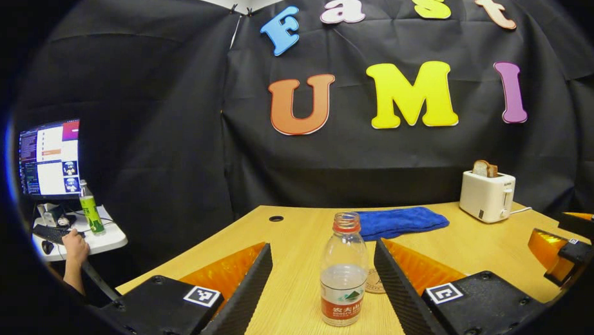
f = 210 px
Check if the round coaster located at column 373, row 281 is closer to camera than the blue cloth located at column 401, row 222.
Yes.
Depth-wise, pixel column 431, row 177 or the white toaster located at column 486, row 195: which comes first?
The white toaster located at column 486, row 195.
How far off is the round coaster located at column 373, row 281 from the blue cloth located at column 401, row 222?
About 0.268 m.
